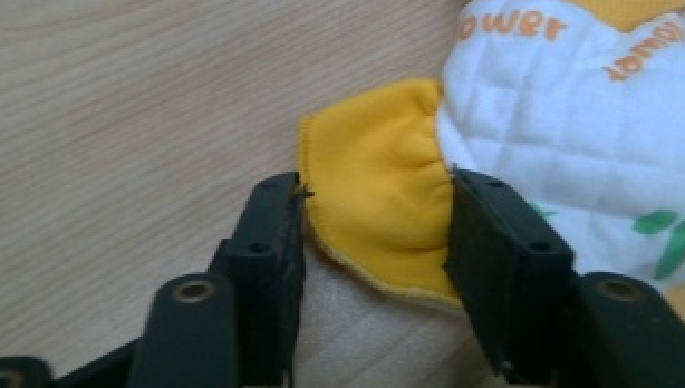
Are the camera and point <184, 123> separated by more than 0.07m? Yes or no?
Yes.
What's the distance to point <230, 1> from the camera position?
13.7cm.
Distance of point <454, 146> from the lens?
9.5cm.
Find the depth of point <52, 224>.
11.1cm.
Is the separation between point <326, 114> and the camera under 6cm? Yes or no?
No.
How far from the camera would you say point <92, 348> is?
10.1cm.
